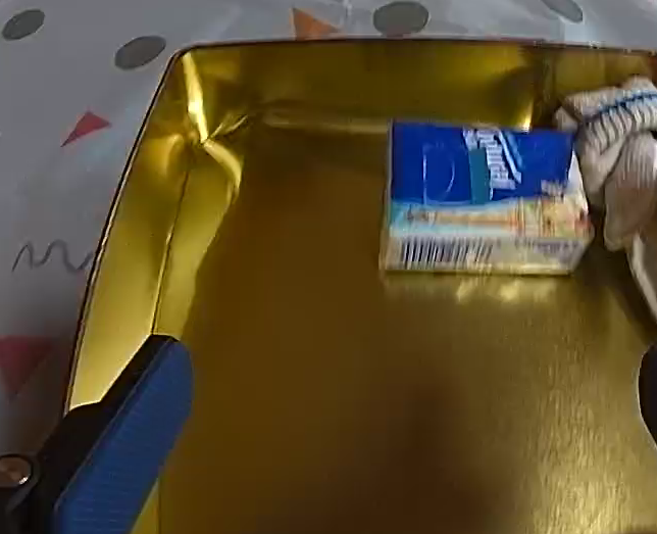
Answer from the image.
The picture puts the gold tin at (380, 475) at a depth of 19.6 cm.
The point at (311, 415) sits 20.8 cm from the camera.
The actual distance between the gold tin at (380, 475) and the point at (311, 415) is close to 3.1 cm.
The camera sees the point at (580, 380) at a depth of 20.9 cm.
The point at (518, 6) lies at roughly 32.7 cm from the camera.
